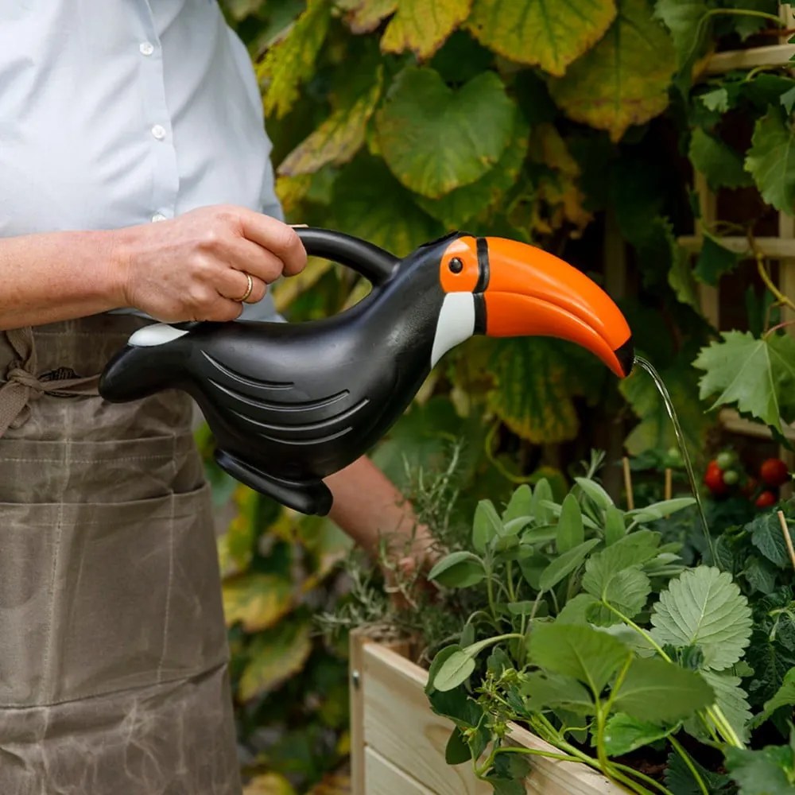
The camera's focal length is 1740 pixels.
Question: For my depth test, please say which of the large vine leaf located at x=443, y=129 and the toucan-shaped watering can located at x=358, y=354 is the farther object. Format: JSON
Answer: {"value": "large vine leaf"}

